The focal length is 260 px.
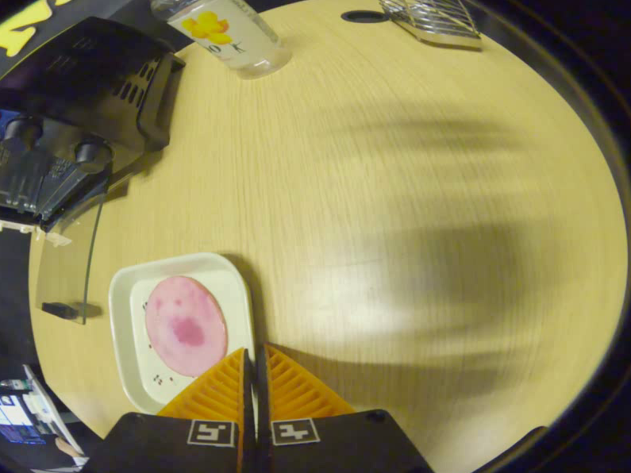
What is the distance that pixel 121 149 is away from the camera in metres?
0.161

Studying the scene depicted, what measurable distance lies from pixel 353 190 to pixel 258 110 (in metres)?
0.112

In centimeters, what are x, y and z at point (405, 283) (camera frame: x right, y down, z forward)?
(4.7, 2.6, 12.3)

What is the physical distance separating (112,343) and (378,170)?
297mm

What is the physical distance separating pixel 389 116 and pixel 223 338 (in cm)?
18.8

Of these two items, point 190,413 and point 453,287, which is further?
point 453,287

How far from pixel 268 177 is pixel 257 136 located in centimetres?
4.3

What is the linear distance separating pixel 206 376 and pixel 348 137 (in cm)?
16.6

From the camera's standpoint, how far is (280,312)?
13.8cm

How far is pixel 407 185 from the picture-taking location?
5.07 inches

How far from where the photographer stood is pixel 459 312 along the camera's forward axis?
11.3 cm

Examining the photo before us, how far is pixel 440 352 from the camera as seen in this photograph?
11.2 cm

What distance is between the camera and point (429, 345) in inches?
4.49

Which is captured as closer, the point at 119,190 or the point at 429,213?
the point at 429,213

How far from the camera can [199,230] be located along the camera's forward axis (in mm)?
169

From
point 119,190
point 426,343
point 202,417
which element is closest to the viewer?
point 202,417

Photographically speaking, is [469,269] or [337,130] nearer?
[469,269]

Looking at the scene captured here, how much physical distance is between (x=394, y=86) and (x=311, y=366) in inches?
8.30

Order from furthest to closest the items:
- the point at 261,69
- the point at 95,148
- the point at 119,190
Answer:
the point at 119,190 → the point at 261,69 → the point at 95,148

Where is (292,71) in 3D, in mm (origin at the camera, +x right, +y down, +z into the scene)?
(-8, -162, 177)

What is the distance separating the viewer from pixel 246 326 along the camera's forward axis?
0.419 feet

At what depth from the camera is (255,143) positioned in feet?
0.555

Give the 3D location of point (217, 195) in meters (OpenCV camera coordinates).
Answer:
(-0.068, -0.034, 0.170)
